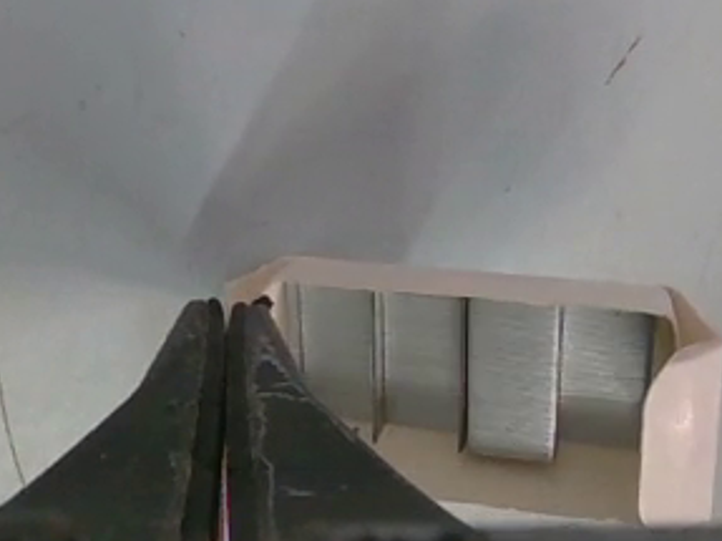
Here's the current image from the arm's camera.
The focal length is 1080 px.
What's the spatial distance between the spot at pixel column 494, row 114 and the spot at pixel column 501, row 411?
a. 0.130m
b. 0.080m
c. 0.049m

c. 0.049m

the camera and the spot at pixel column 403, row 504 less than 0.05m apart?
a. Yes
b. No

b. No

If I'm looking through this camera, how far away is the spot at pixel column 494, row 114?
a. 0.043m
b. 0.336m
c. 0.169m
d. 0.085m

c. 0.169m

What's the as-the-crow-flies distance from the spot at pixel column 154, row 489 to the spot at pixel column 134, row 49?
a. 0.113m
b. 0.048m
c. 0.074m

c. 0.074m

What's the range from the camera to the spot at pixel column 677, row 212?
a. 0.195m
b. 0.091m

a. 0.195m

